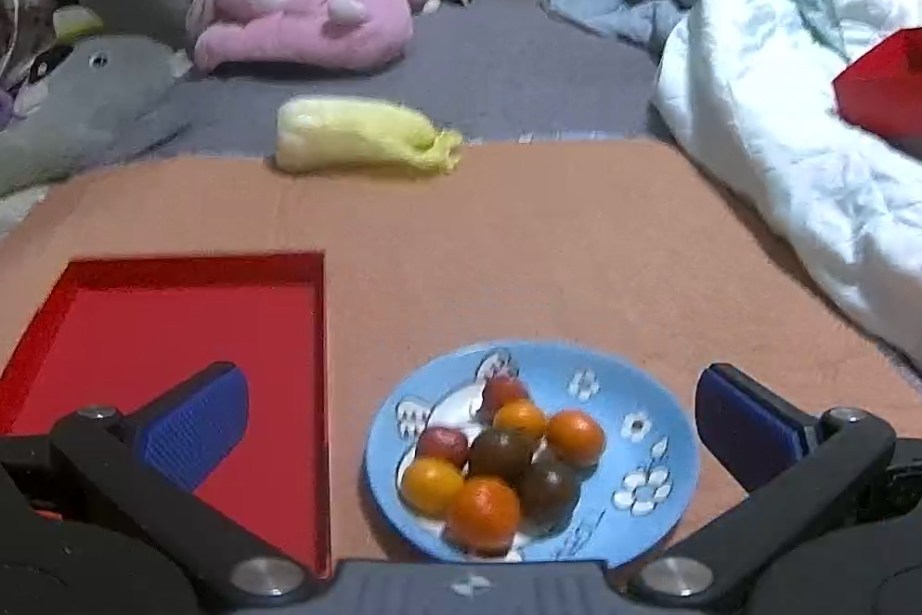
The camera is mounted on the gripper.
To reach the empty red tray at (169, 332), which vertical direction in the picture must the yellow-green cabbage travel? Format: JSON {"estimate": "down"}
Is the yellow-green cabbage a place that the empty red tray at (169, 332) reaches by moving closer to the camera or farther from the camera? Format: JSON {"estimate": "farther"}
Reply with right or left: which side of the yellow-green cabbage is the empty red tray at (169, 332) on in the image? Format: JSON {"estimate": "left"}
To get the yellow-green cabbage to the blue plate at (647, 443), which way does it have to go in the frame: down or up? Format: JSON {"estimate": "down"}
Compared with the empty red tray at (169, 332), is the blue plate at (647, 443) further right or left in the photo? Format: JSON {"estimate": "right"}
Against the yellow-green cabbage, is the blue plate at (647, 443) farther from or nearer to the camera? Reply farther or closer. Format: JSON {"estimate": "closer"}
